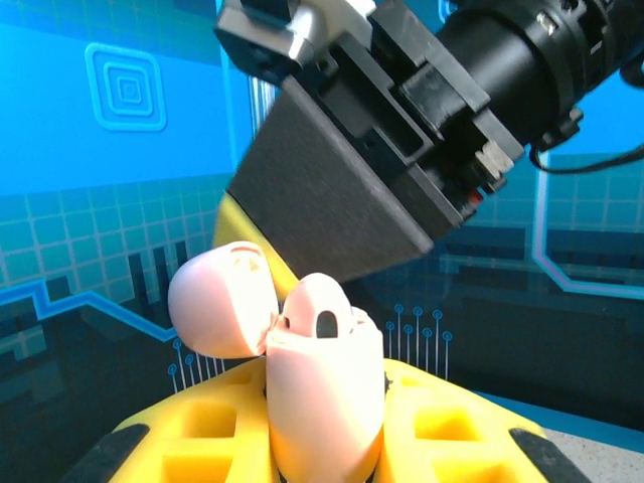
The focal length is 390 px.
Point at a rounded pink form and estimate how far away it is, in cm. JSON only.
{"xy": [222, 299], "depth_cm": 7.0}
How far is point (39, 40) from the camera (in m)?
0.471
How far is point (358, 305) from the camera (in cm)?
79.5
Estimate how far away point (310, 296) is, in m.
0.064
